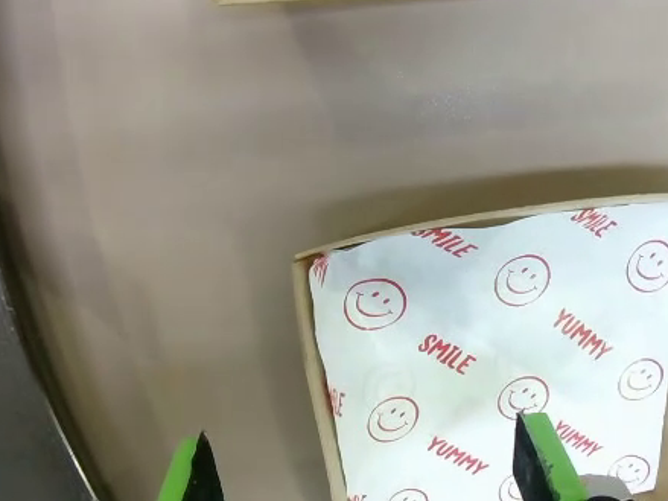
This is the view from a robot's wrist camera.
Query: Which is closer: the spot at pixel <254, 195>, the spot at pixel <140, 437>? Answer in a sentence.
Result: Comparing the spot at pixel <254, 195> with the spot at pixel <140, 437>, the nearer to the camera is the spot at pixel <254, 195>.
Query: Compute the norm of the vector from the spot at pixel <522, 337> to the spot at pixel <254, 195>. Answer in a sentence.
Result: The actual distance between the spot at pixel <522, 337> and the spot at pixel <254, 195> is close to 3.7 inches.
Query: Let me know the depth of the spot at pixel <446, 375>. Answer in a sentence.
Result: Looking through the camera, the spot at pixel <446, 375> is about 6.7 inches away.
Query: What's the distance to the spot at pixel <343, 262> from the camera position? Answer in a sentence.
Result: The spot at pixel <343, 262> has a depth from the camera of 6.2 inches.
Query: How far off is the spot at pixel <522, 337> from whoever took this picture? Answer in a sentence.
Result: The distance between the lens and the spot at pixel <522, 337> is 6.5 inches.
